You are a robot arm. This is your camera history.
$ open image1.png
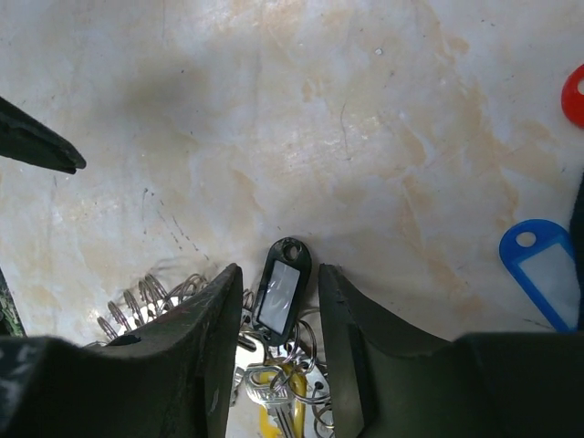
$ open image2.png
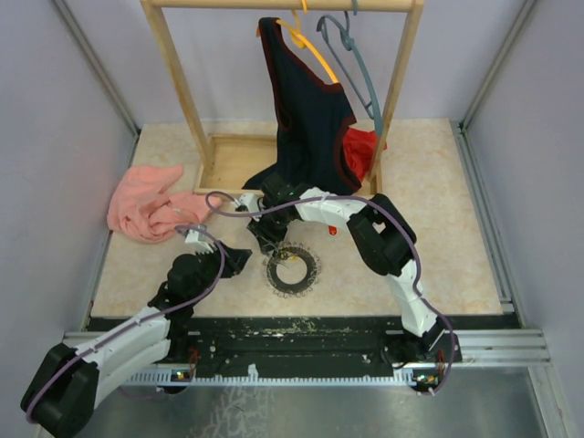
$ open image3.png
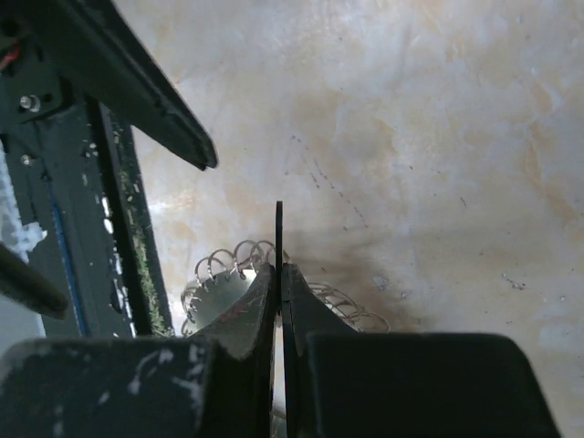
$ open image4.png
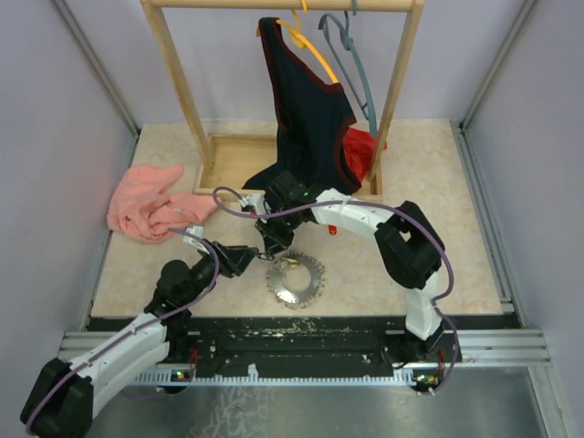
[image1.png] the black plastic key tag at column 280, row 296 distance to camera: 15 cm
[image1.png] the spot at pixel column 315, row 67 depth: 13 cm
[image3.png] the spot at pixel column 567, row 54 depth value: 15 cm
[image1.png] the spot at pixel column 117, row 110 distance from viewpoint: 17 cm
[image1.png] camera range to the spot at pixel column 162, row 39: 15 cm
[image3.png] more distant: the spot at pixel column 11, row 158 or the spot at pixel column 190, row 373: The spot at pixel column 11, row 158
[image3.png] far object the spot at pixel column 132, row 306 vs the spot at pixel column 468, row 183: The spot at pixel column 132, row 306
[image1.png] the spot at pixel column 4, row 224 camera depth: 21 cm
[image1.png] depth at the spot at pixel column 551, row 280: 12 cm
